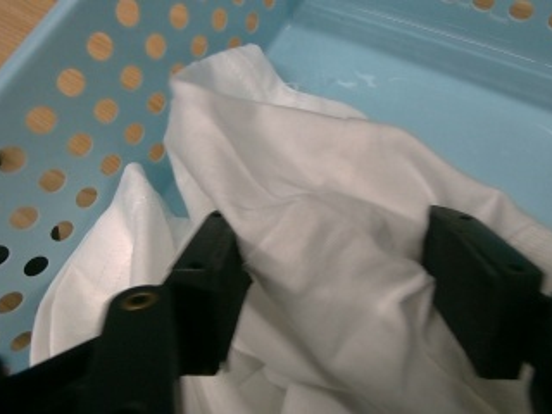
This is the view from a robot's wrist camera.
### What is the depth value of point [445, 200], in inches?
4.3

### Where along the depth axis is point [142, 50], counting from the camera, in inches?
5.4

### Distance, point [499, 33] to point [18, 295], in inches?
8.5

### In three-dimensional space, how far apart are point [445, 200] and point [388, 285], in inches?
1.4

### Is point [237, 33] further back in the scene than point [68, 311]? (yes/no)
yes

